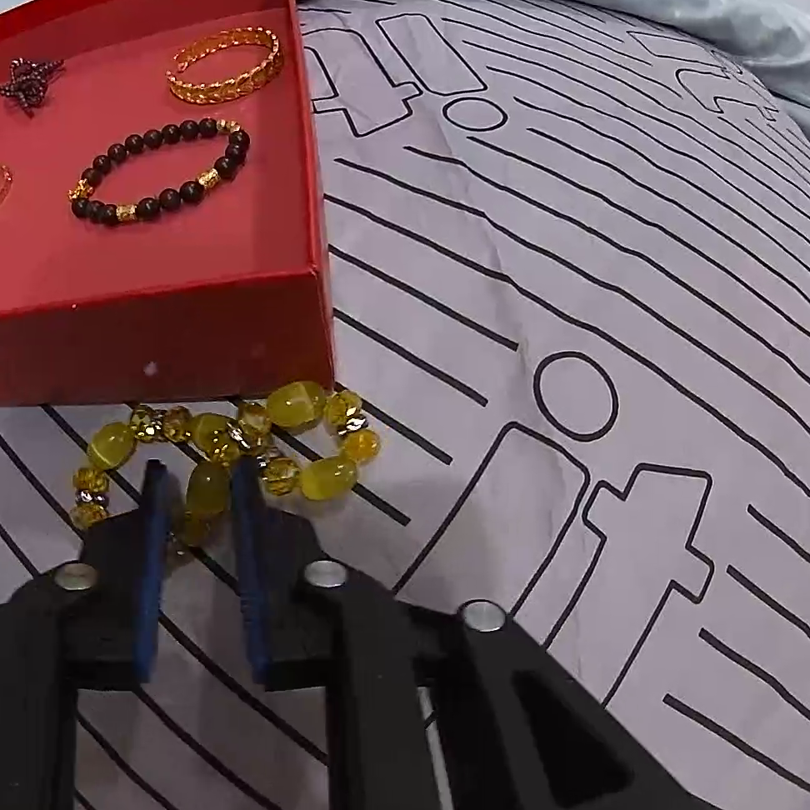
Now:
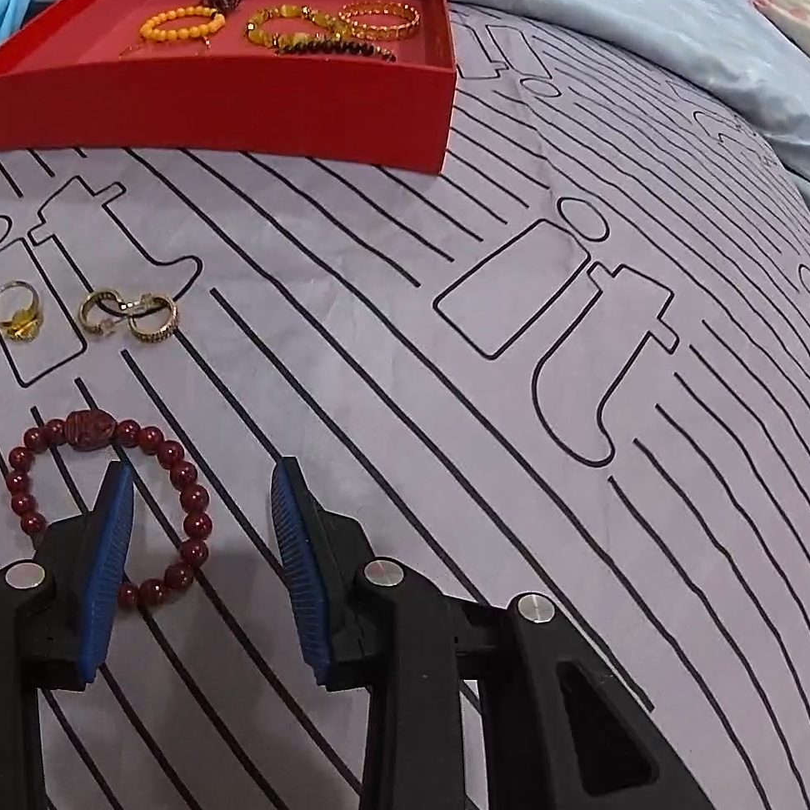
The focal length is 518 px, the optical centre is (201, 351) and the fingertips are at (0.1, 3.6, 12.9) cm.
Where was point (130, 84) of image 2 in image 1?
out of view
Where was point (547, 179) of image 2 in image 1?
[514, 324]
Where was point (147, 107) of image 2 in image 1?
out of view
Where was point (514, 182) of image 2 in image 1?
[463, 354]
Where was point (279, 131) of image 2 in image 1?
[87, 375]
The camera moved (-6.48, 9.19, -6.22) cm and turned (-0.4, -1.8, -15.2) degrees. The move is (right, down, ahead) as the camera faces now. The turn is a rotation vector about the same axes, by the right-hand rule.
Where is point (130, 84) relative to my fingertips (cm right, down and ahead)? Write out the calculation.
Match in image 1: out of view, so can't triangulate
Depth ≈ 20.3 cm
Right of the camera ≈ -3.1 cm
Down from the camera ≈ -11.6 cm
Offset = (right, down, depth) − fingertips = (-3.1, -11.6, 20.3) − (0.1, 3.6, 12.9) = (-3.2, -15.2, 7.4) cm
Between the fingers? no
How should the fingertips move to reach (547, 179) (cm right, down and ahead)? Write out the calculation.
Match in image 1: (514, 324)
Lens distortion: too large to triangulate
Depth ≈ 18.4 cm
Right of the camera ≈ 15.5 cm
Down from the camera ≈ -7.7 cm
Offset = (right, down, depth) − fingertips = (15.5, -7.7, 18.4) − (0.1, 3.6, 12.9) = (15.4, -11.3, 5.5) cm
Between the fingers? no
